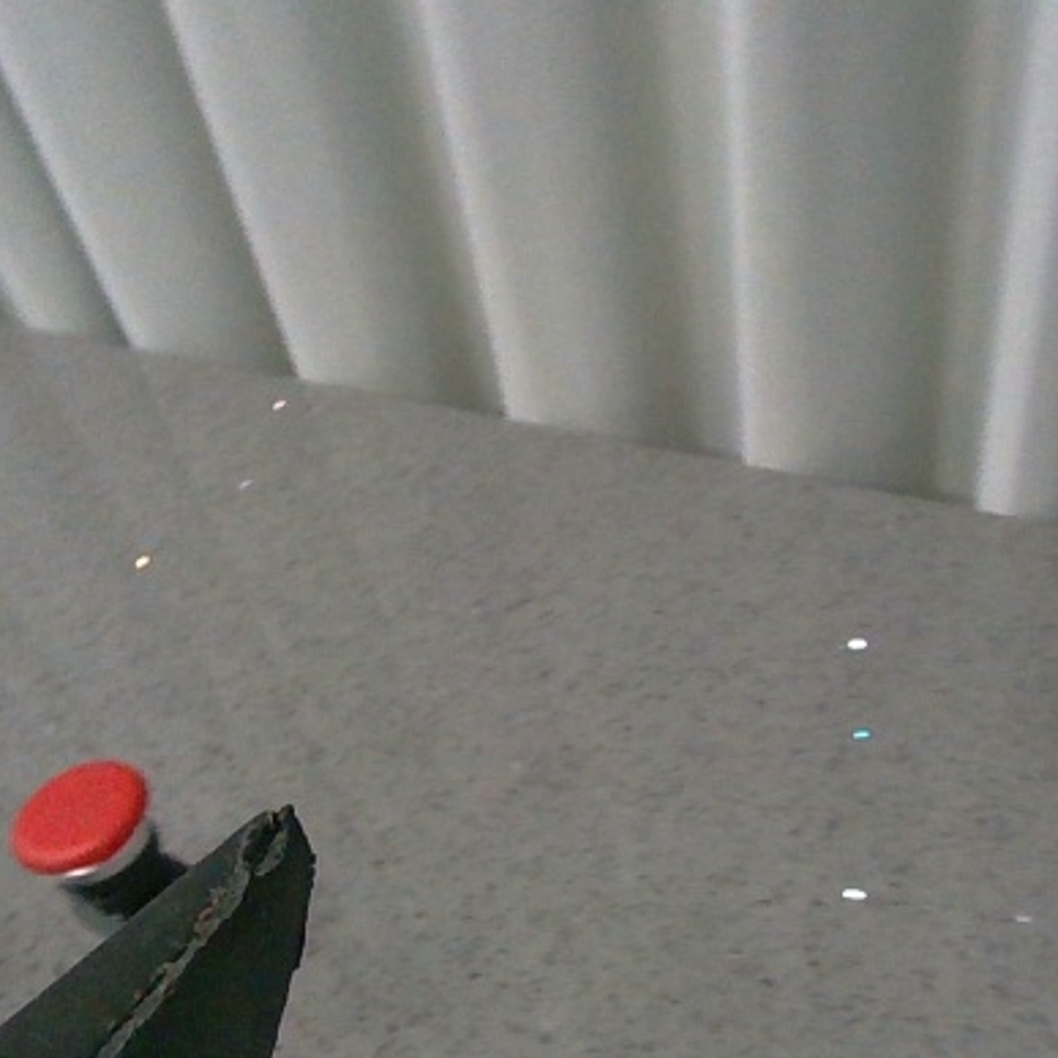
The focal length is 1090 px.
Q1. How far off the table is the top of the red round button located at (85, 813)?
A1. 7.5 cm

